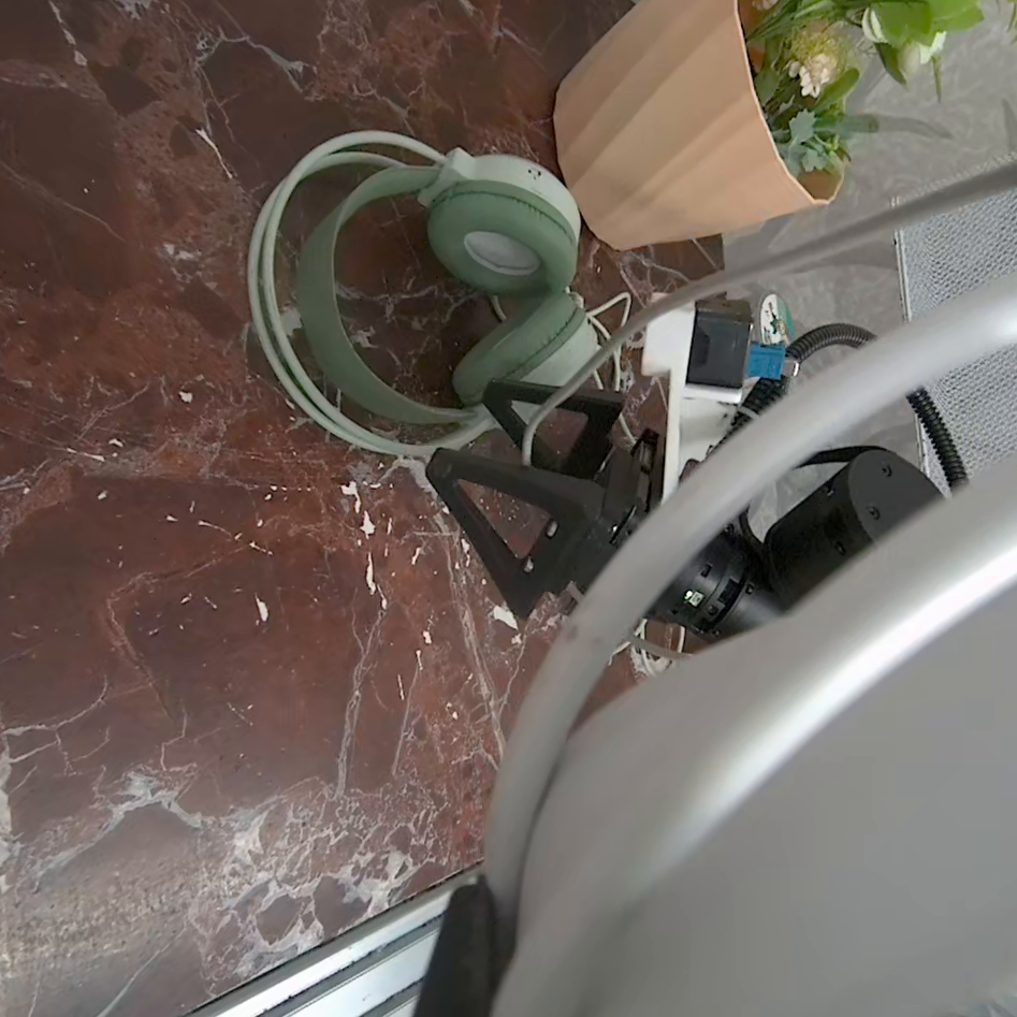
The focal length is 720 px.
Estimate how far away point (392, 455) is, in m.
0.45
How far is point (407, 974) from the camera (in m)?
0.45
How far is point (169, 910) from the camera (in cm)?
35.4
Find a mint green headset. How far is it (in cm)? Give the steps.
Position in the image: (499, 245)
Edge pixels: (253, 312), (576, 268)
Size in pixels = sqrt((576 - 253)^2 + (312 - 268)^2) = 326 px
Physical size ≈ 20.9 cm
Depth = focal length * physical size / size in pixels = 720 * 20.9 / 326 = 46.2 cm
